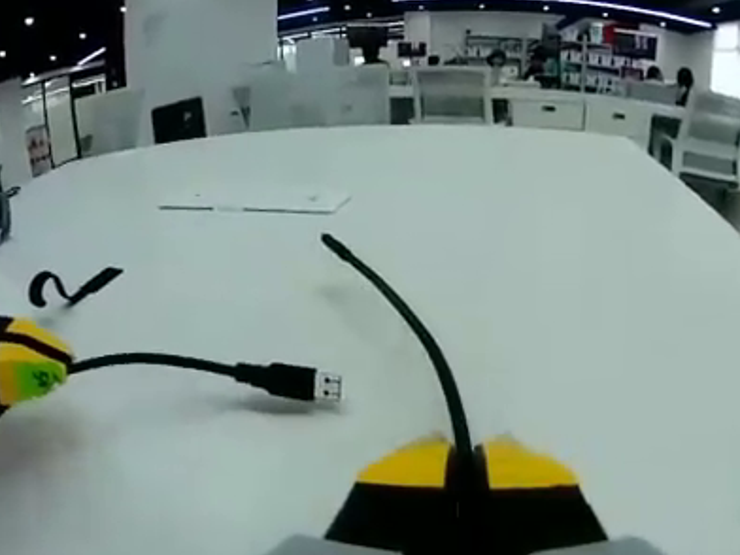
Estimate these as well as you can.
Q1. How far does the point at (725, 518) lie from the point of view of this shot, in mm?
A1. 87 millimeters

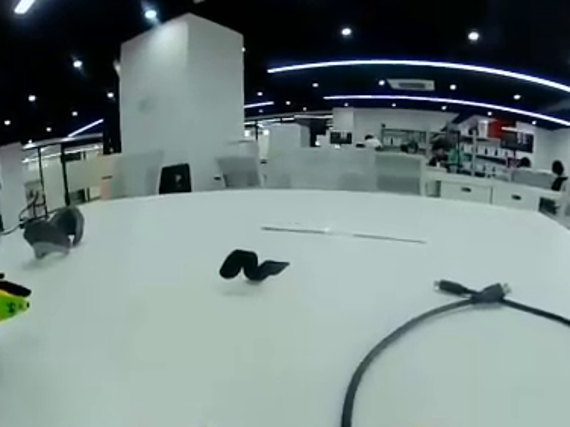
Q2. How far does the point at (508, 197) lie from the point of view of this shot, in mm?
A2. 1982 millimeters

